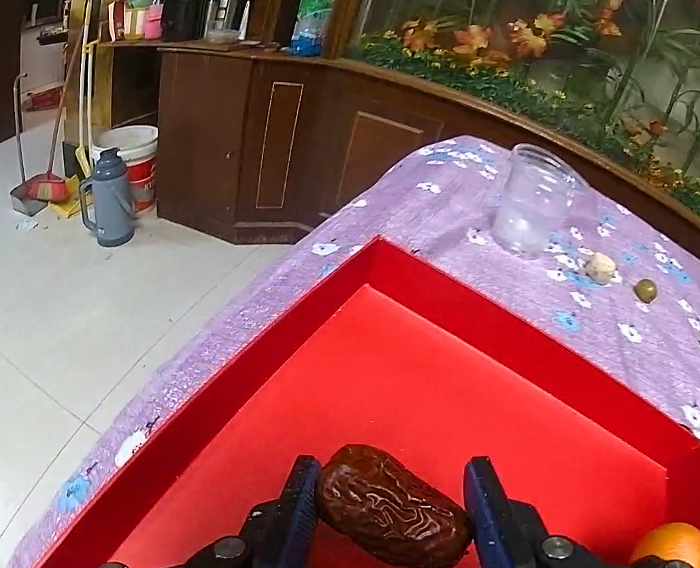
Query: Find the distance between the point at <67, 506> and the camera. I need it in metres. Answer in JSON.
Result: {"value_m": 0.122}
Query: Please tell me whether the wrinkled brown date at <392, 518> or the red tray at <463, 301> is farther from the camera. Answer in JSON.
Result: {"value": "red tray"}
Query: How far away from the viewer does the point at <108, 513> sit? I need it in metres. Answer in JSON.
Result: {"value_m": 0.096}
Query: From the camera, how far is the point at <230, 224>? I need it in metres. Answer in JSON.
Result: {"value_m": 1.521}
